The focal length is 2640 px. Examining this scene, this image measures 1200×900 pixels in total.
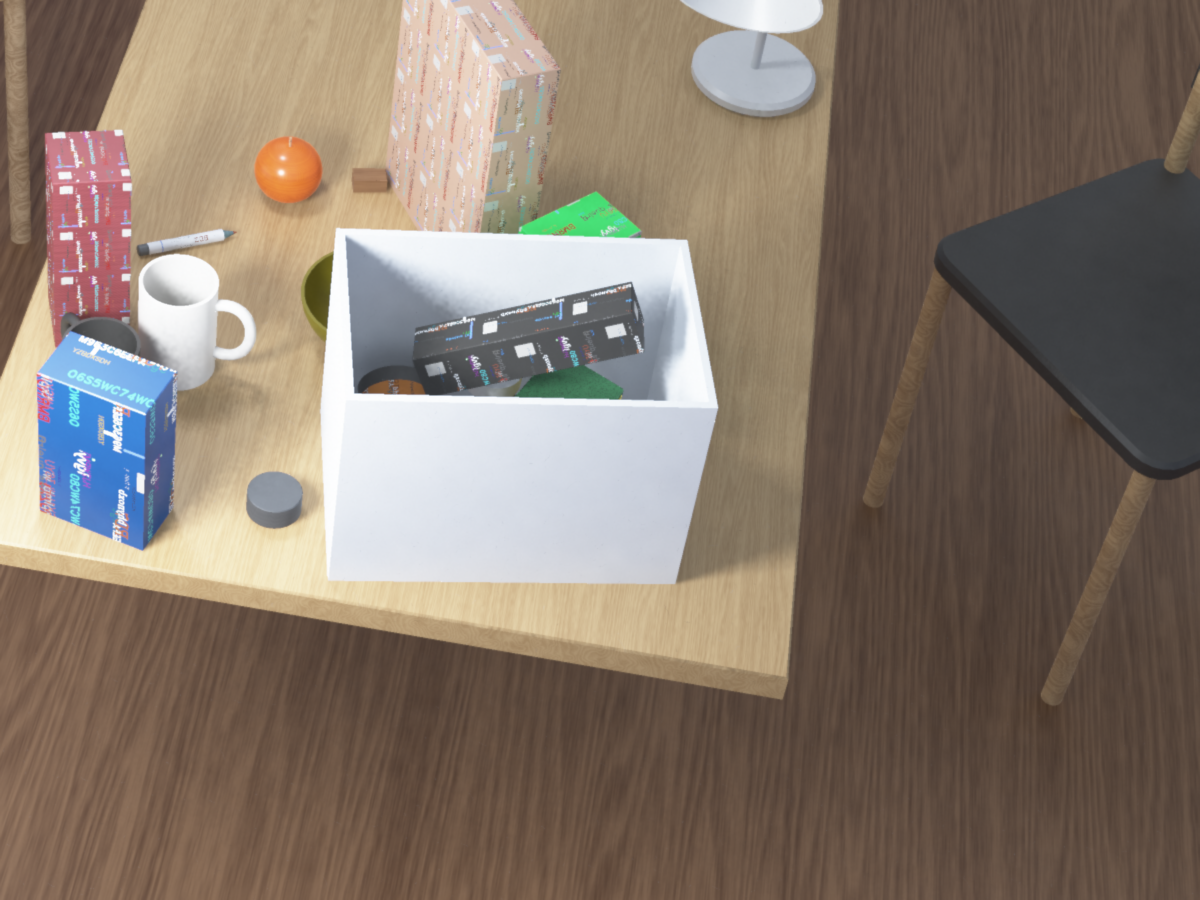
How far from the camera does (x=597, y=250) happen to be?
7.407ft

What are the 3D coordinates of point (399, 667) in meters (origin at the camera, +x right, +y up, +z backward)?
(-0.249, -0.270, -3.285)

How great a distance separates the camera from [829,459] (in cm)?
363.7

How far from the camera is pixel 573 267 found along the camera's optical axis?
226.9cm

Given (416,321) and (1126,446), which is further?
(1126,446)

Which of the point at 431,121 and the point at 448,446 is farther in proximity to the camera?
the point at 431,121

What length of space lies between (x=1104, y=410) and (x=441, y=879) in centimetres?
95.0

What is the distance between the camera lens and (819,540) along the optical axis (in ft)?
11.582

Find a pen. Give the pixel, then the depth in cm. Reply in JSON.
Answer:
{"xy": [183, 242], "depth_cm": 248.8}

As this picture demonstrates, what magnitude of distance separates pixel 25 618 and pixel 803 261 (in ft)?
3.891

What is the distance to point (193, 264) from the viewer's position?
7.691ft

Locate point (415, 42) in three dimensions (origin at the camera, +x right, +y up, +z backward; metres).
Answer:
(-0.171, 0.377, -2.447)

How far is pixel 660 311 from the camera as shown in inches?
91.30

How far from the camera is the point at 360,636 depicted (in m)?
3.311

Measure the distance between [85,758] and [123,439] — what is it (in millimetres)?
1074

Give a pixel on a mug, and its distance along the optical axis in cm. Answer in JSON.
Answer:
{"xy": [185, 318], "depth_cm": 230.5}

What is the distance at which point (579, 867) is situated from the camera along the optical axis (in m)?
3.118

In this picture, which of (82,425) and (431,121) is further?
(431,121)

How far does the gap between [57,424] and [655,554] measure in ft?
1.682
